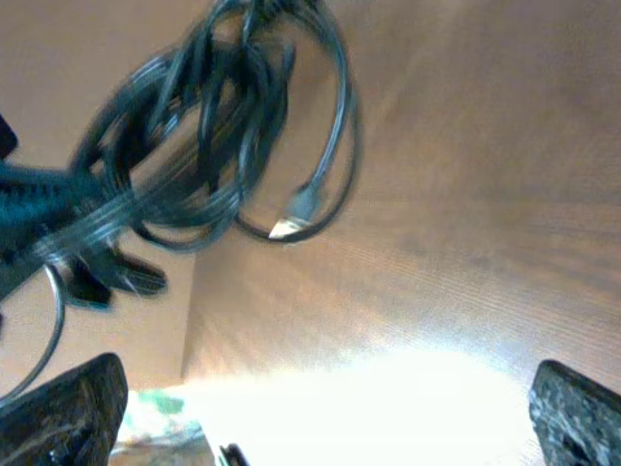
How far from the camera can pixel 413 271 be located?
0.300m

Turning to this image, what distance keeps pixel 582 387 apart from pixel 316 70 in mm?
463

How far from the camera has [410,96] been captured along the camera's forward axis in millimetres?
323

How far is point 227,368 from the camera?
2.144 ft

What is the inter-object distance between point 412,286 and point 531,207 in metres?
0.105

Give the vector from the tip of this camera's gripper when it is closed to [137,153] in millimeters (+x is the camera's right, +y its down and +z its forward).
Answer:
(-89, -73, 114)

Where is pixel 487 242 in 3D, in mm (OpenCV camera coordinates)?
(106, 6, 245)

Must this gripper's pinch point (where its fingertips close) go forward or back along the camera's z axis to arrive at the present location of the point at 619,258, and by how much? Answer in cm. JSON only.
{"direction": "forward", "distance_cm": 8.4}

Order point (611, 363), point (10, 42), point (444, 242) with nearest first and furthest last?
point (611, 363)
point (444, 242)
point (10, 42)

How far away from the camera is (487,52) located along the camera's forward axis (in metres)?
0.258

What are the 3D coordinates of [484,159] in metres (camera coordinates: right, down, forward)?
(0.107, -0.045, 0.252)

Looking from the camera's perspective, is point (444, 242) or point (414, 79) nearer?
point (444, 242)

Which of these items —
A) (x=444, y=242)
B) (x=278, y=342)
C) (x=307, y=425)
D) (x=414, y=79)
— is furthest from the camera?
(x=278, y=342)

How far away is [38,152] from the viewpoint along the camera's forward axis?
0.738 meters

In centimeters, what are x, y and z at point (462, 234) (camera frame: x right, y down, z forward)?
(9.7, 0.1, 26.2)

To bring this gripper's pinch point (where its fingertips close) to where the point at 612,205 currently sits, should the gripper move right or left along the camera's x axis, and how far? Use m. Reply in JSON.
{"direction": "right", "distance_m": 0.134}

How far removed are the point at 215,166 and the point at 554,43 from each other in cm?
19.3

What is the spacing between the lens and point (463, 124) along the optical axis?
27.0cm

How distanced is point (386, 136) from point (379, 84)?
0.051 meters

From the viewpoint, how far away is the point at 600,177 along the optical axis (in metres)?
0.190

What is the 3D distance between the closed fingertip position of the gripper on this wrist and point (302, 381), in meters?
0.358

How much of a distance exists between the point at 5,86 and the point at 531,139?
31.77 inches

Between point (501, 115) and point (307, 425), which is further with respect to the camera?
point (307, 425)

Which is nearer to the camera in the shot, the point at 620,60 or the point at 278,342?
the point at 620,60

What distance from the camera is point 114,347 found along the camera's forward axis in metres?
0.856

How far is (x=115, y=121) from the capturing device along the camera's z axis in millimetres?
210

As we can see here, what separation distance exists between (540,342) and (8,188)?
27.1cm
